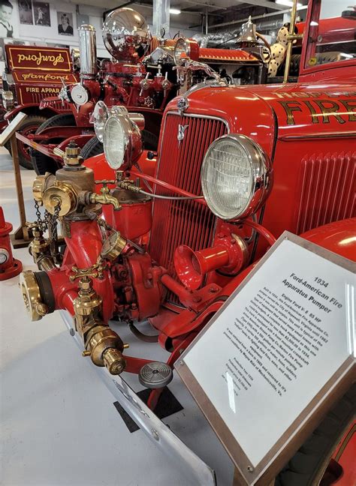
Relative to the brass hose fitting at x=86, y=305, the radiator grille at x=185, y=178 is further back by 0.8 feet.
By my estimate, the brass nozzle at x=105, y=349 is 4.9 feet from the camera.
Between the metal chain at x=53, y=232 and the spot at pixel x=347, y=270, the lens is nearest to the spot at pixel x=347, y=270.
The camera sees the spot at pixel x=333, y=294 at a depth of 3.6 feet.
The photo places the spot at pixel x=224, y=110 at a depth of 5.1 feet.
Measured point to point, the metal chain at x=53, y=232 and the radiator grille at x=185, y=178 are 1.6 feet apart.
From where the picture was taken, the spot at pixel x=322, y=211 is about 5.5 feet away.
